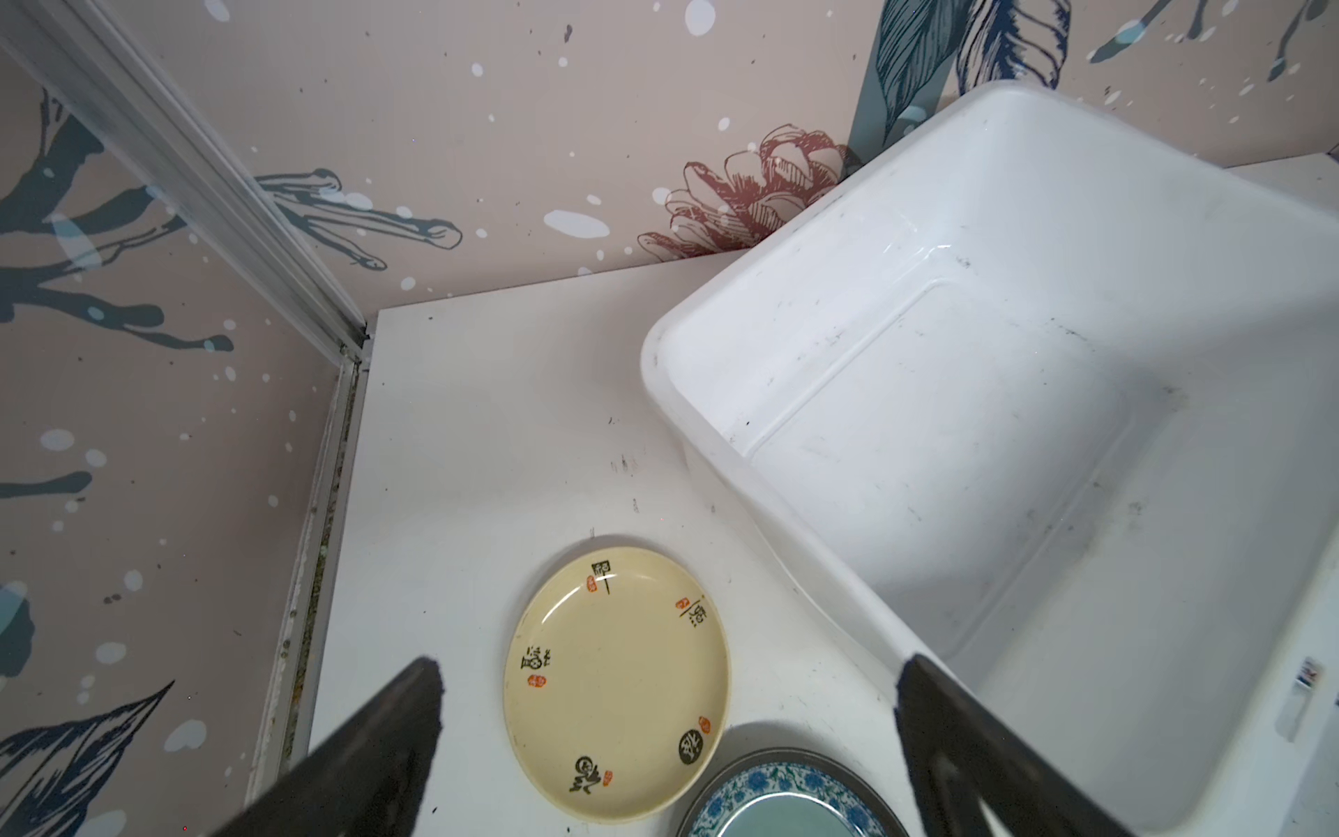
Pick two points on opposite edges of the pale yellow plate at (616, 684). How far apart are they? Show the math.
True span ≈ 15.0 cm
Edge pixels: (503, 684), (729, 684)
Span in the image = 729 − 503 = 226 px
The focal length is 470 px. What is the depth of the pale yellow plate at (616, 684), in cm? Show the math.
Depth = focal length × true span ÷ span in the image = 470 × 15.0 ÷ 226 = 31.2 cm
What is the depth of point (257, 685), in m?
0.364
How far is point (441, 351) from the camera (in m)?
0.467
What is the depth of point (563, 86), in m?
0.380
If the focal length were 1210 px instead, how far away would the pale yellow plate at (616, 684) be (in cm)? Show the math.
Depth = focal length × true span ÷ span in the image = 1210 × 15.0 ÷ 226 = 80.3 cm
